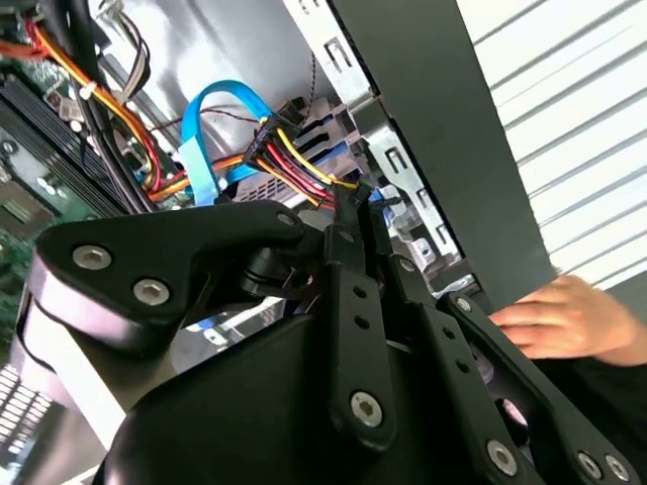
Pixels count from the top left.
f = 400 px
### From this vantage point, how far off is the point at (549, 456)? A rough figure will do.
~8 cm

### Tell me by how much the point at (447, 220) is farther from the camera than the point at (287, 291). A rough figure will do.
~7 cm

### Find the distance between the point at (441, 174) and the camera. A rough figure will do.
~16 cm

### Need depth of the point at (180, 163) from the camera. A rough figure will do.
~32 cm

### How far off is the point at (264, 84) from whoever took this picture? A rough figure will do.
~30 cm

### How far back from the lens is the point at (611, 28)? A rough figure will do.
~31 cm

